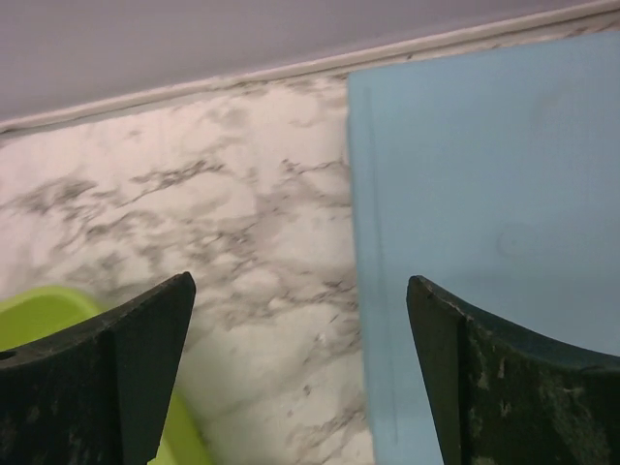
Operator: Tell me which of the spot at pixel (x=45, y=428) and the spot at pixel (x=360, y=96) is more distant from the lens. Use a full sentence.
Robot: Between the spot at pixel (x=360, y=96) and the spot at pixel (x=45, y=428), the one that lies farther from the camera is the spot at pixel (x=360, y=96).
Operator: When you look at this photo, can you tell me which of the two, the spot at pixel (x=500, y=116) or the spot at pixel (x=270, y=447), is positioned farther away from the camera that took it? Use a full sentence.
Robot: Between the spot at pixel (x=500, y=116) and the spot at pixel (x=270, y=447), the greater distance from the camera belongs to the spot at pixel (x=270, y=447).
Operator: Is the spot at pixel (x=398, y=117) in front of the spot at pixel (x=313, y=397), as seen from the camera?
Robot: yes
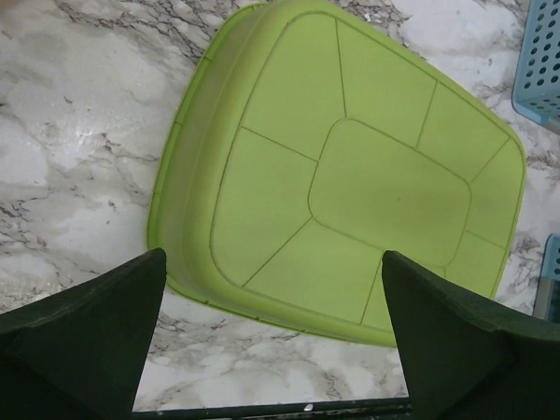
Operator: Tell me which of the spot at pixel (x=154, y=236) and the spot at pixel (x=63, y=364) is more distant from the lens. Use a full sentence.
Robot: Between the spot at pixel (x=63, y=364) and the spot at pixel (x=154, y=236), the one that lies farther from the camera is the spot at pixel (x=154, y=236).
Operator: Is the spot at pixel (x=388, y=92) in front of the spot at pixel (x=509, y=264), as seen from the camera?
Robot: yes
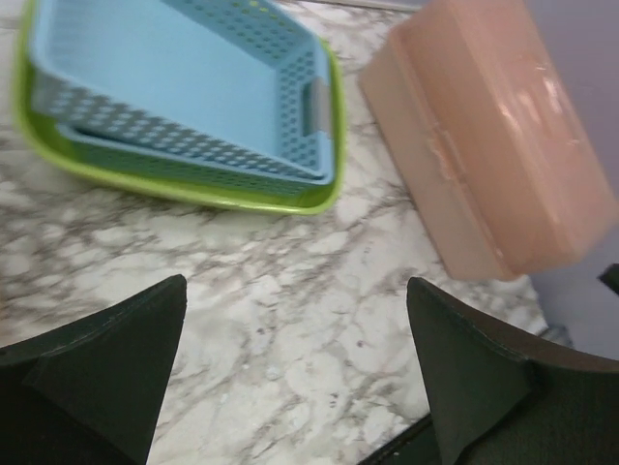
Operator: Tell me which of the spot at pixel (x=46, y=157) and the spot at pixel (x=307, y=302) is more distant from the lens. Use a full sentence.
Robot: Between the spot at pixel (x=307, y=302) and the spot at pixel (x=46, y=157), the one that lies farther from the camera is the spot at pixel (x=307, y=302).
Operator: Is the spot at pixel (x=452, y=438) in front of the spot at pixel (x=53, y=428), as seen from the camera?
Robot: no
